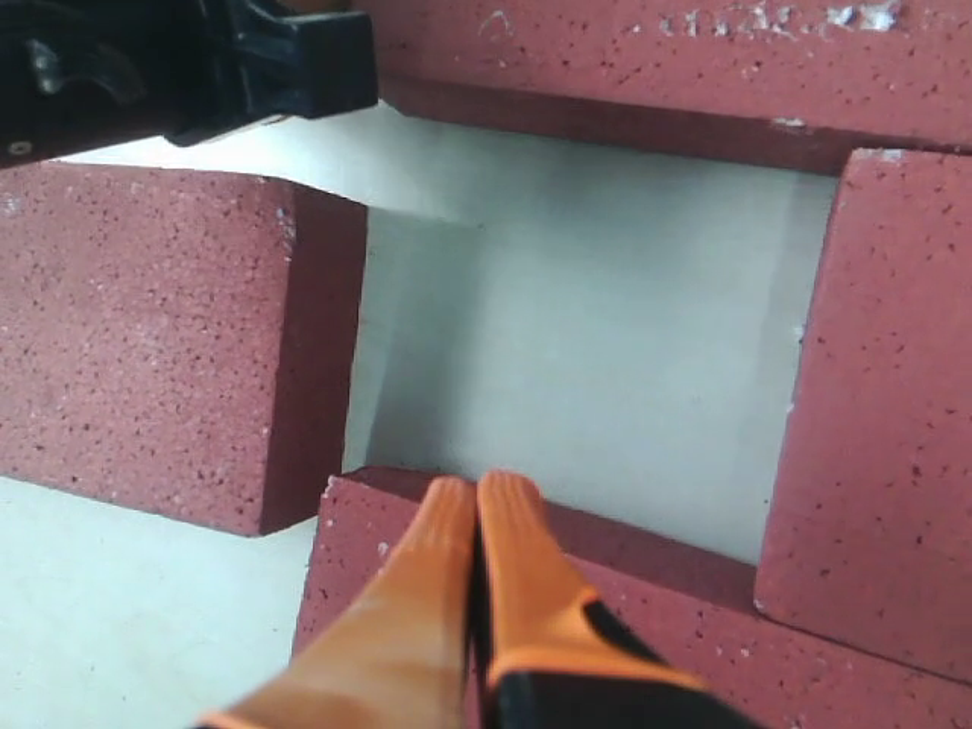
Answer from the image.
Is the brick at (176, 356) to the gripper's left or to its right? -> left
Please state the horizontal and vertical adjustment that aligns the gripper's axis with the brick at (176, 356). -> left 102 millimeters and down 25 millimeters
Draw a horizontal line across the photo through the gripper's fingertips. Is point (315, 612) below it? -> yes
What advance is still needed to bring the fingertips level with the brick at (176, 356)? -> around 136 millimeters
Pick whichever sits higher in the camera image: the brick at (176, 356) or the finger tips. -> the brick at (176, 356)
